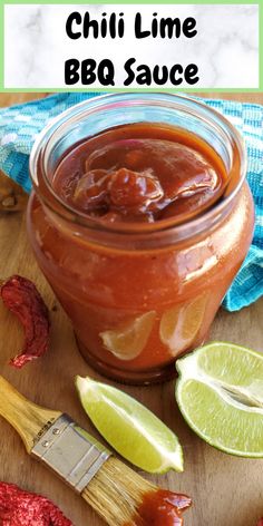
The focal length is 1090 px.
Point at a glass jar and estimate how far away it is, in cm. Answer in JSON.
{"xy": [139, 261], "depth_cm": 40.2}
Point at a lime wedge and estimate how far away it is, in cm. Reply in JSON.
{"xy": [130, 427], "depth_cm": 43.6}
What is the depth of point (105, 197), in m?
0.41
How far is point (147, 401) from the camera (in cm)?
46.1
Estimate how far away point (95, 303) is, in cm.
41.5
